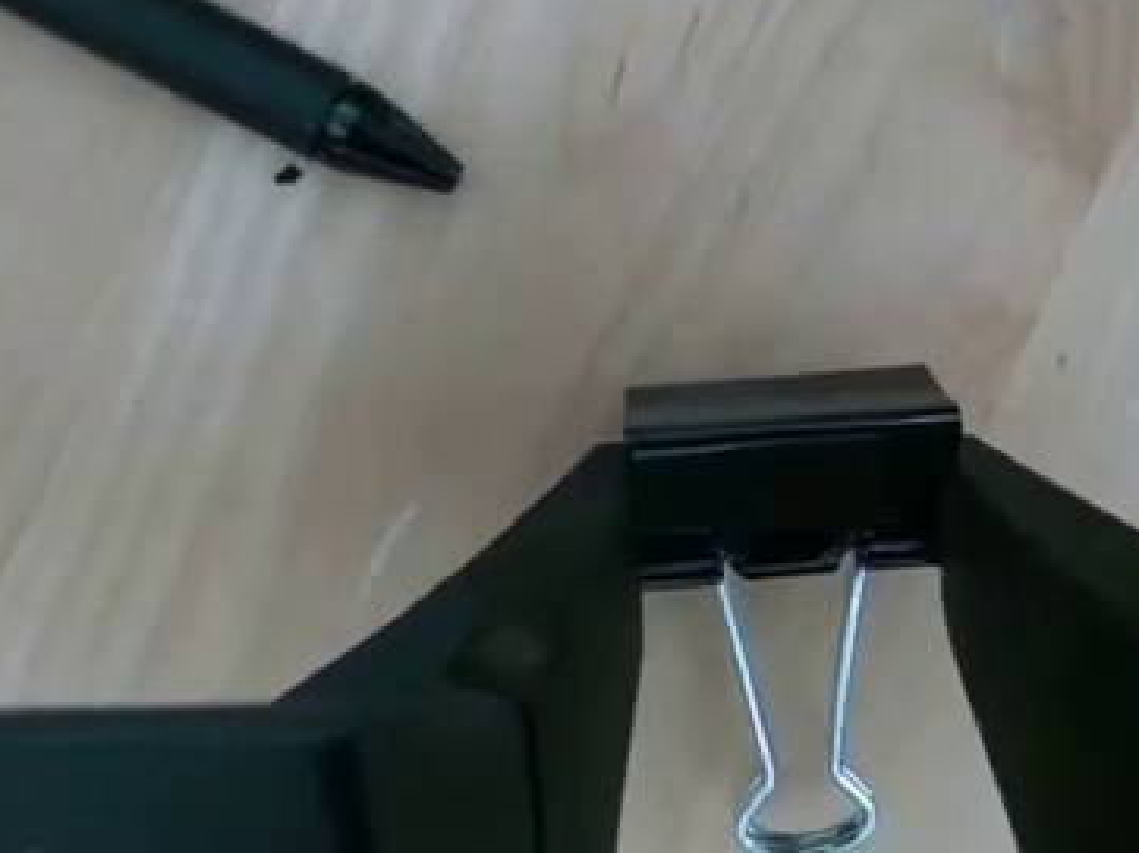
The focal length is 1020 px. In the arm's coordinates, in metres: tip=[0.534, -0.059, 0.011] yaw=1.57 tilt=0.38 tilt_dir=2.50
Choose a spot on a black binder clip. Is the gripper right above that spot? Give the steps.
Black binder clip: at (791, 470)
Going straight down, the gripper lands at: (775, 474)
Gap right in the image ~ -0.002 m
Gap up in the image ~ 0.003 m
Image right, in the arm's axes = (cos(yaw), sin(yaw)) = (cos(1.57), sin(1.57)) = (0.001, 1.000)
Image up, in the arm's axes = (-sin(yaw), cos(yaw)) = (-1.000, 0.001)
Move = gap right * image right + gap up * image up = -0.002 * (0.001, 1.000) + 0.003 * (-1.000, 0.001) = (-0.003, -0.002) m
New position = tip + move = (0.534, -0.059) + (-0.003, -0.002) = (0.531, -0.061) m
Distance to move = sqrt((-0.003)**2 + (-0.002)**2) = 0.004 m
Lined up (within 0.02 m)? 0.004 < 0.02, so yes
